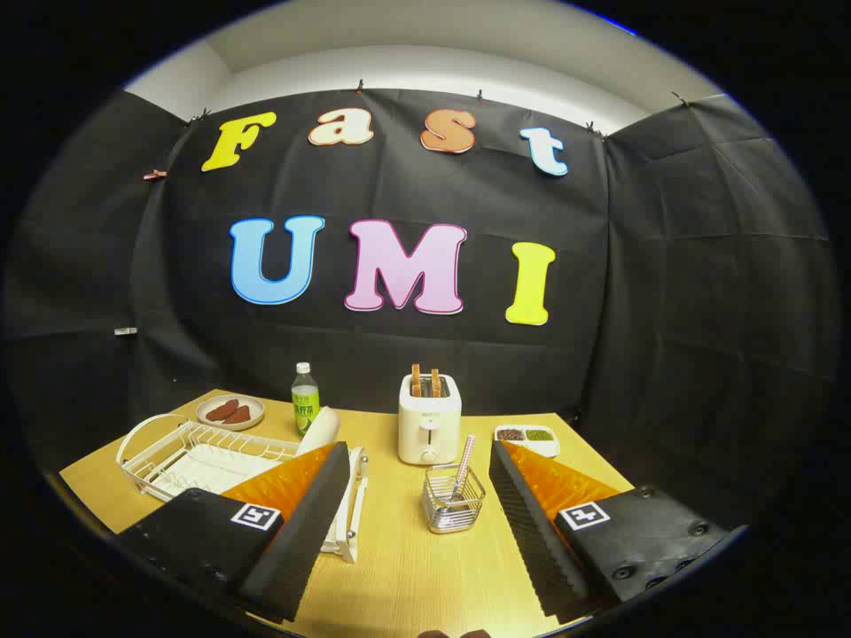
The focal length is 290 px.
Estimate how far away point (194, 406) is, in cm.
62.0
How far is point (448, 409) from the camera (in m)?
0.51
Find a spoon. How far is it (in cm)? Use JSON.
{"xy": [463, 465], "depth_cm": 39.1}
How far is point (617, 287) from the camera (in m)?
0.92
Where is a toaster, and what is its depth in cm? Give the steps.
Location: (429, 416)
Edges: (398, 414), (461, 417)
Apparent size = √((461 − 398)² + (417 − 414)²) = 63 px
Real size ≈ 11.7 cm
Distance from the camera = focal length × real size ÷ apparent size = 290 × 11.7 ÷ 63 = 53.9 cm
